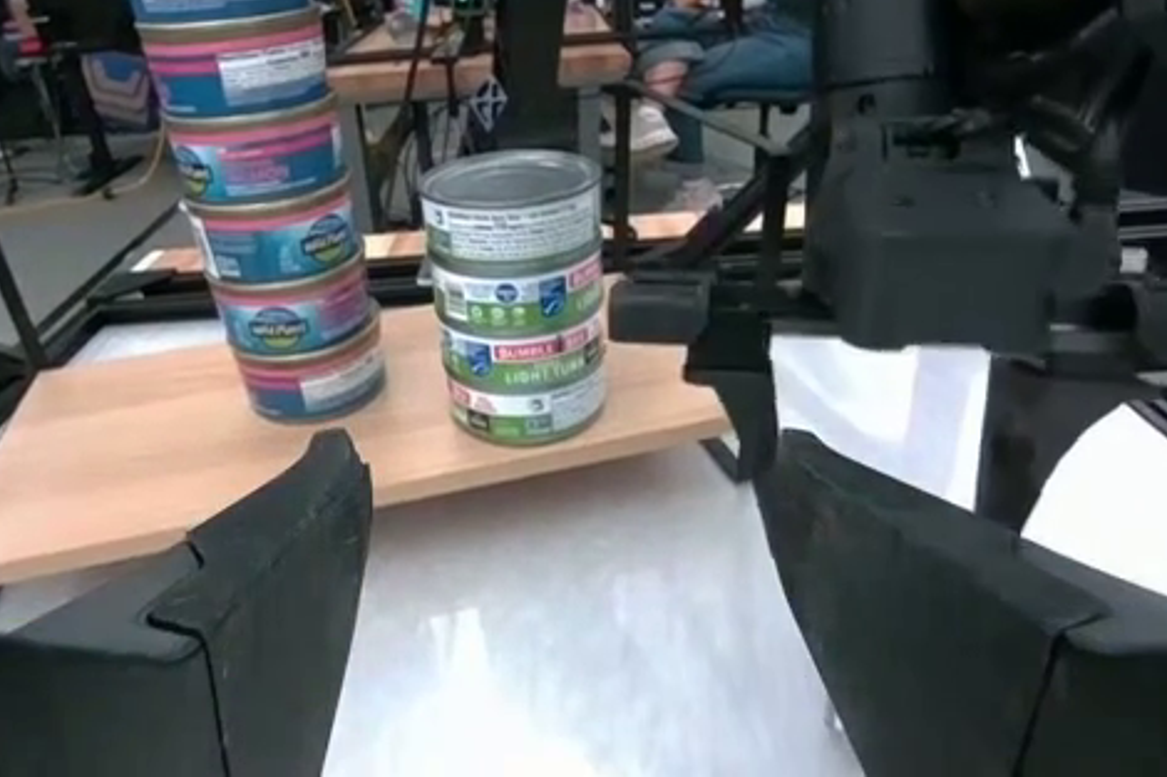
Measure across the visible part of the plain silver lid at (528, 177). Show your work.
Real span ≈ 8.3 cm
Edge pixels: (420, 188), (600, 170)
Apparent span = √((600 - 420)² + (188 - 170)²) = 181 px
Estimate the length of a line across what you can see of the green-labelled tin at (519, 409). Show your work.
Real span ≈ 7.5 cm
Edge pixels: (452, 414), (601, 404)
Apparent span = √((601 - 452)² + (414 - 404)²) = 149 px
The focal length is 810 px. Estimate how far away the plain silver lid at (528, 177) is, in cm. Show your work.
Depth = focal length × real span / apparent span = 810 × 8.3 / 181 = 37.1 cm
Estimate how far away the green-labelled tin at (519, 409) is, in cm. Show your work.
Depth = focal length × real span / apparent span = 810 × 7.5 / 149 = 40.8 cm
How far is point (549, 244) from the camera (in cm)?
35.1
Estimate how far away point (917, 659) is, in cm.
7.3
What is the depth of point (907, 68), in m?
0.223
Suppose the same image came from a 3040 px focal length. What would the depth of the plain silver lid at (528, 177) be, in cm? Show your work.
Depth = focal length × real span / apparent span = 3040 × 8.3 / 181 = 139.4 cm
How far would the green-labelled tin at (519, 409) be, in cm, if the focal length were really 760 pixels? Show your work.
Depth = focal length × real span / apparent span = 760 × 7.5 / 149 = 38.3 cm
